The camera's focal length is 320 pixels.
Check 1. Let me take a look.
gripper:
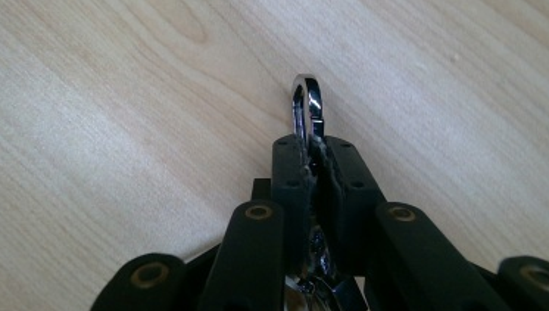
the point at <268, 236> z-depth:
65 millimeters
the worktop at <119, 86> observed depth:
113 millimeters
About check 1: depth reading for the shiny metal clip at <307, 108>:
88 millimeters
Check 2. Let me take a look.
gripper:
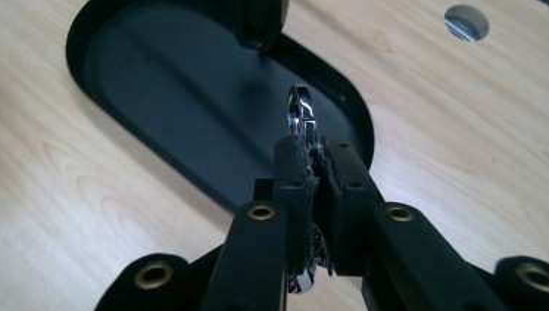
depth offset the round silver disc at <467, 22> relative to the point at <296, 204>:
263 millimeters
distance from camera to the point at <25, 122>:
291 millimeters
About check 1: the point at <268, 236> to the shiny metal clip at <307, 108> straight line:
39 millimeters
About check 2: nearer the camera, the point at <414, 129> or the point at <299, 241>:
the point at <299, 241>
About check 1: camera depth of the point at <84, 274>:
111 millimeters
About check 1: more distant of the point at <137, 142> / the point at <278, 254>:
the point at <137, 142>
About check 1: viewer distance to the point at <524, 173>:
114 millimeters
